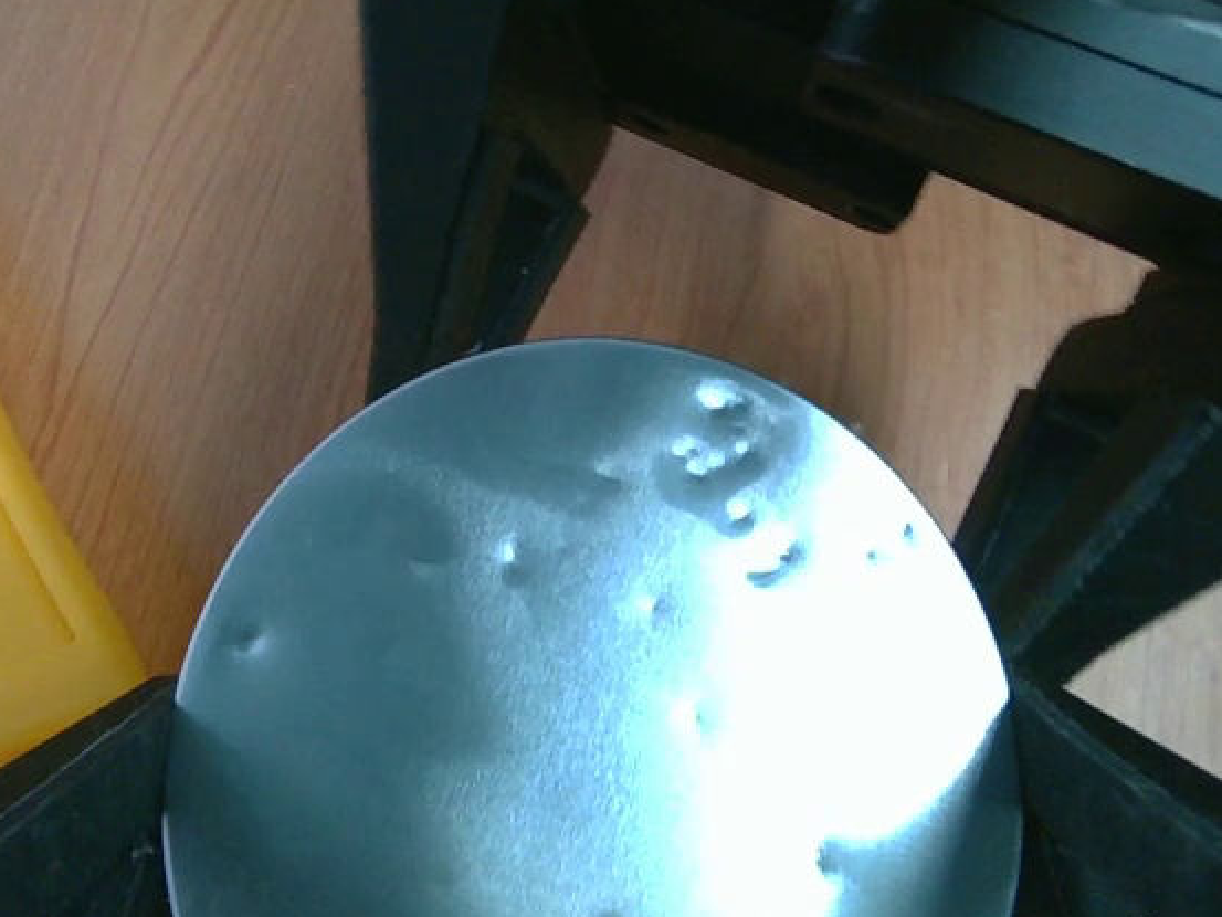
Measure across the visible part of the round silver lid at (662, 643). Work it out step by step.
True size ≈ 8.1 cm
Endpoints: (193, 643), (991, 643)
Size in pixels = 991 − 193 = 798 px
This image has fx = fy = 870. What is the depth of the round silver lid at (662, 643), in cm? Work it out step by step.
Distance = focal length × true size ÷ size in pixels = 870 × 8.1 ÷ 798 = 8.8 cm
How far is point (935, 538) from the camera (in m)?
0.089
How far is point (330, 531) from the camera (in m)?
0.091
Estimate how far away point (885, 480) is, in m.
0.091
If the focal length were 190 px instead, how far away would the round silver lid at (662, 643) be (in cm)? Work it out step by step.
Distance = focal length × true size ÷ size in pixels = 190 × 8.1 ÷ 798 = 1.9 cm
